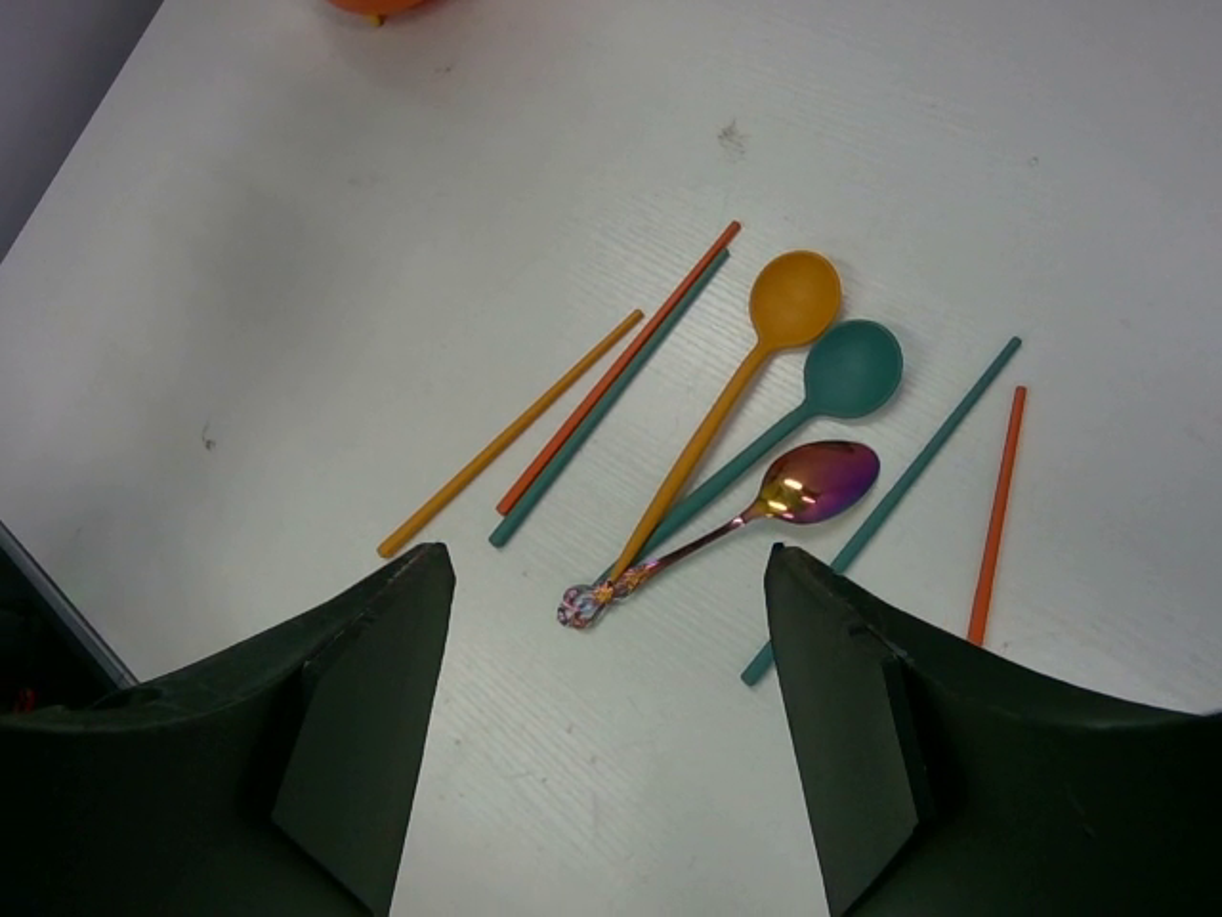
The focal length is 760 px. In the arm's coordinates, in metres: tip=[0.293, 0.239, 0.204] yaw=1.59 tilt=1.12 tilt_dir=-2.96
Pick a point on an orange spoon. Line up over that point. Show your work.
Orange spoon: pixel (795, 295)
Where the gripper would land: (756, 604)
Error right in the image ≈ 0.026 m
Error up in the image ≈ 0.137 m
Image right, in the arm's axes = (cos(yaw), sin(yaw)) = (cos(1.59), sin(1.59)) = (-0.019, 1.000)
Image up, in the arm's axes = (-sin(yaw), cos(yaw)) = (-1.000, -0.019)
Move = error right * image right + error up * image up = 0.026 * (-0.019, 1.000) + 0.137 * (-1.000, -0.019) = (-0.137, 0.023) m
Target = tip + move = (0.293, 0.239) + (-0.137, 0.023) = (0.156, 0.262) m
Distance to move = sqrt((-0.137)^2 + 0.023^2) = 0.139 m
Lined up already (within 0.02 m)? 0.139 >= 0.02, so no
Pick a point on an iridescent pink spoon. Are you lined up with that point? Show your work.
Iridescent pink spoon: pixel (816, 478)
Where the gripper would land: (756, 604)
Error right in the image ≈ 0.029 m
Error up in the image ≈ 0.052 m
Image right, in the arm's axes = (cos(yaw), sin(yaw)) = (cos(1.59), sin(1.59)) = (-0.019, 1.000)
Image up, in the arm's axes = (-sin(yaw), cos(yaw)) = (-1.000, -0.019)
Move = error right * image right + error up * image up = 0.029 * (-0.019, 1.000) + 0.052 * (-1.000, -0.019) = (-0.053, 0.028) m
Target = tip + move = (0.293, 0.239) + (-0.053, 0.028) = (0.240, 0.267) m
Distance to move = sqrt((-0.053)^2 + 0.028^2) = 0.060 m
Lined up (within 0.02 m)? 0.060 >= 0.02, so no
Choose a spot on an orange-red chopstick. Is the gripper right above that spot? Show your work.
Orange-red chopstick: pixel (545, 457)
Where the gripper would land: (756, 604)
Error right in the image ≈ -0.102 m
Error up in the image ≈ 0.074 m
Image right, in the arm's axes = (cos(yaw), sin(yaw)) = (cos(1.59), sin(1.59)) = (-0.019, 1.000)
Image up, in the arm's axes = (-sin(yaw), cos(yaw)) = (-1.000, -0.019)
Move = error right * image right + error up * image up = -0.102 * (-0.019, 1.000) + 0.074 * (-1.000, -0.019) = (-0.072, -0.103) m
Target = tip + move = (0.293, 0.239) + (-0.072, -0.103) = (0.221, 0.136) m
Distance to move = sqrt((-0.072)^2 + (-0.103)^2) = 0.126 m
Lined up (within 0.02 m)? 0.126 >= 0.02, so no
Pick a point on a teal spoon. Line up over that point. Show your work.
Teal spoon: pixel (854, 363)
Where the gripper would land: (756, 604)
Error right in the image ≈ 0.049 m
Error up in the image ≈ 0.100 m
Image right, in the arm's axes = (cos(yaw), sin(yaw)) = (cos(1.59), sin(1.59)) = (-0.019, 1.000)
Image up, in the arm's axes = (-sin(yaw), cos(yaw)) = (-1.000, -0.019)
Move = error right * image right + error up * image up = 0.049 * (-0.019, 1.000) + 0.100 * (-1.000, -0.019) = (-0.101, 0.047) m
Target = tip + move = (0.293, 0.239) + (-0.101, 0.047) = (0.192, 0.286) m
Distance to move = sqrt((-0.101)^2 + 0.047^2) = 0.111 m
Lined up already (within 0.02 m)? 0.111 >= 0.02, so no
